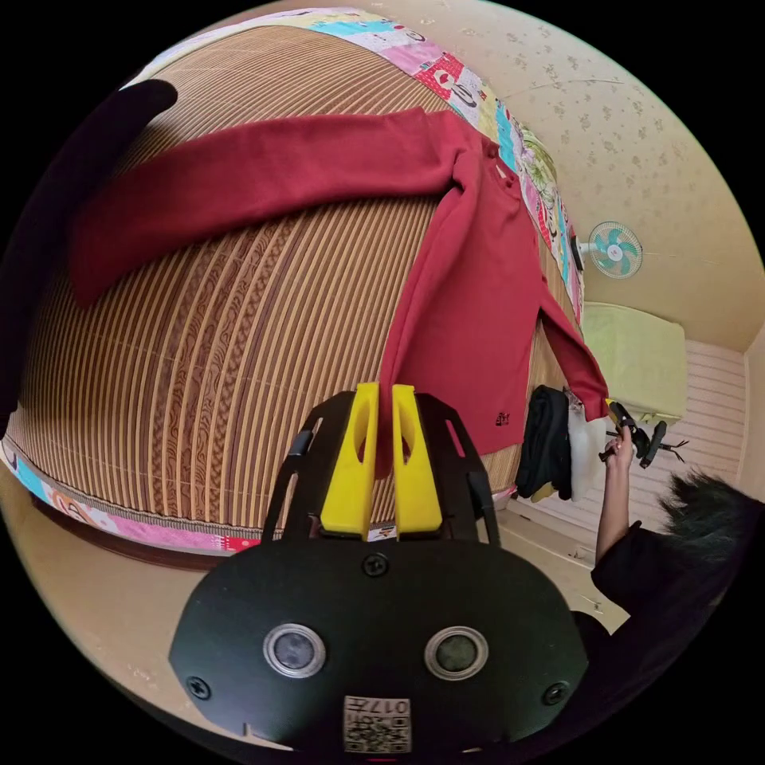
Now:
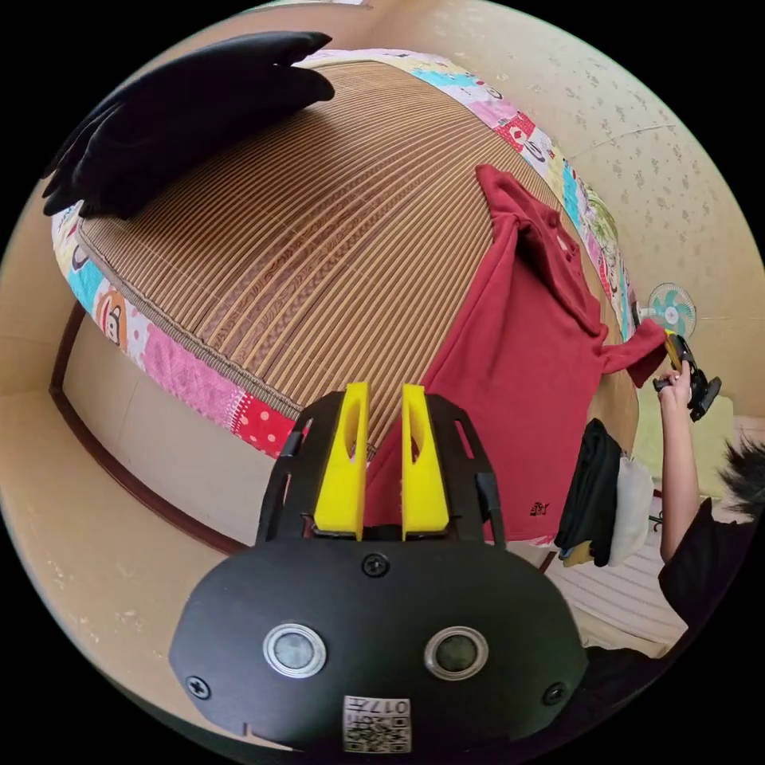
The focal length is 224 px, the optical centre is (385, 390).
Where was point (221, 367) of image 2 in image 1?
[189, 527]
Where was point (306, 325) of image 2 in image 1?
[239, 467]
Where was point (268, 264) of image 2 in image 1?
[166, 418]
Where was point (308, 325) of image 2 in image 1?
[241, 466]
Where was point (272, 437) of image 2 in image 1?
hidden
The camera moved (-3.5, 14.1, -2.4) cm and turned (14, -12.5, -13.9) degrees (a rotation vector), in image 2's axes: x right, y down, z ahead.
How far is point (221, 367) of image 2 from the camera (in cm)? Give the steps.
In image 1: (189, 527)
Lens distortion: too large to triangulate
Depth by eye ≈ 17.4 cm
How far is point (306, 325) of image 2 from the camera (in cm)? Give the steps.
In image 1: (239, 467)
Lens distortion: too large to triangulate
Depth by eye ≈ 19.9 cm
